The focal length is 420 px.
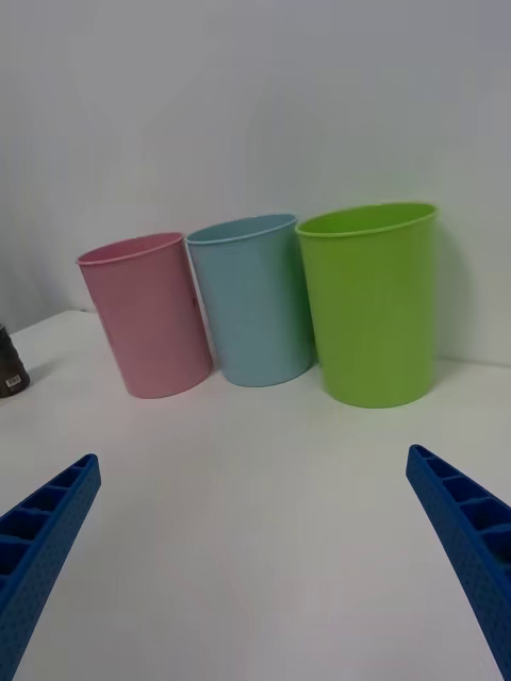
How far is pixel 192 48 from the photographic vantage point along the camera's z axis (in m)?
0.562

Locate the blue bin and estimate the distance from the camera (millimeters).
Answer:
(256, 299), 540 millimeters

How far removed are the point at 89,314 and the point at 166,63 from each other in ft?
2.143

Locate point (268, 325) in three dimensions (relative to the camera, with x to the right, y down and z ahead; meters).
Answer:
(0.024, -0.025, 0.563)

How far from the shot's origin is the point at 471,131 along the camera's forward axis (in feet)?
1.392

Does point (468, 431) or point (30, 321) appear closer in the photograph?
point (468, 431)

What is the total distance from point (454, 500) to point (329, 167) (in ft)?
1.636

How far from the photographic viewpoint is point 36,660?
1.087 ft

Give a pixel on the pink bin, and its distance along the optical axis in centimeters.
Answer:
[149, 314], 59.6 centimeters

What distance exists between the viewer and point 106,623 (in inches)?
13.53

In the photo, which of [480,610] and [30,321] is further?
[30,321]

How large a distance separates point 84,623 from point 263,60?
0.630 metres

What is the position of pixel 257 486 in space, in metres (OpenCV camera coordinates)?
(0.006, 0.151, 0.440)

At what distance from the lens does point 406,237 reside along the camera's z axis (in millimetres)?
408

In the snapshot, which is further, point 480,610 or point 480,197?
point 480,197

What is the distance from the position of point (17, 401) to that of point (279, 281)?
1.716 feet

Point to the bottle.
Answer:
[11, 367]

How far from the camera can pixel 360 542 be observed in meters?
0.359

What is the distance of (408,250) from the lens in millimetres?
415

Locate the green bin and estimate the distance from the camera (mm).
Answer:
(373, 303), 443 mm

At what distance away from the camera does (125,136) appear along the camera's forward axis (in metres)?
0.719
